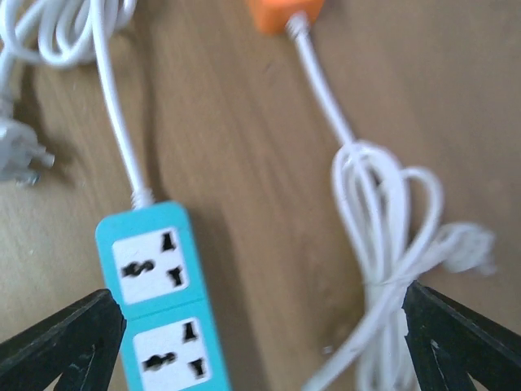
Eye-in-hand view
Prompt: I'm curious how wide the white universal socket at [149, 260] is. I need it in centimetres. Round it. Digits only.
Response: 3

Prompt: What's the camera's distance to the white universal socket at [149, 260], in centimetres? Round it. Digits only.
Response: 17

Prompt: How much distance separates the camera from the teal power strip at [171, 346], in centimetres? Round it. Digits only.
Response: 16

